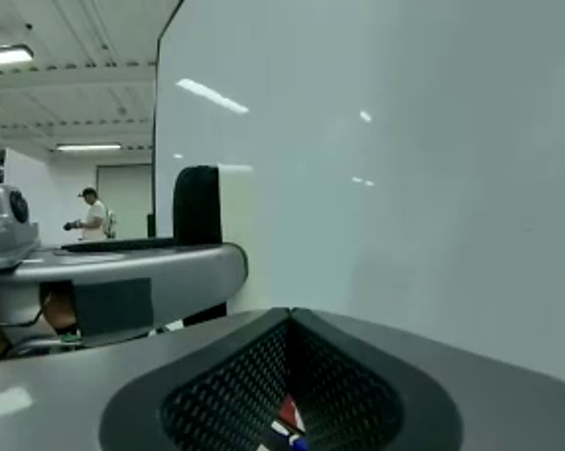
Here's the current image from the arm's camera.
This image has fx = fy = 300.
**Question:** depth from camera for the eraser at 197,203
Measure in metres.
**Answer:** It's roughly 0.160 metres from the lens.

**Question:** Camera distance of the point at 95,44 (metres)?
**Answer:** Depth: 2.225 metres.

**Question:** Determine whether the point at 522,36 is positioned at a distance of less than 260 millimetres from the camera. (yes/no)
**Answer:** yes

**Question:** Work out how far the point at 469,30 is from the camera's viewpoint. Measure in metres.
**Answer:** Somewhere near 0.157 metres.

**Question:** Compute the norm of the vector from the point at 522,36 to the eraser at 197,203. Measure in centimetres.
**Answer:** About 22.7 centimetres.

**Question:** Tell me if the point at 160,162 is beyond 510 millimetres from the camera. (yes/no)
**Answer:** yes

